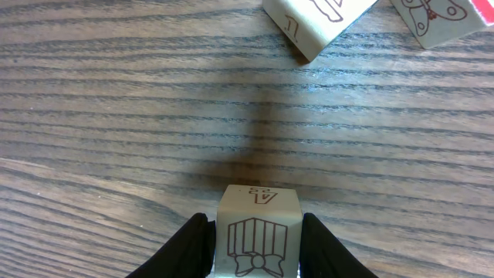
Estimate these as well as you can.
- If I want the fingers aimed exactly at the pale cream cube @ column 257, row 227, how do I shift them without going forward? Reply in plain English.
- Roughly 0.4 cm to the right and 0.8 cm up.
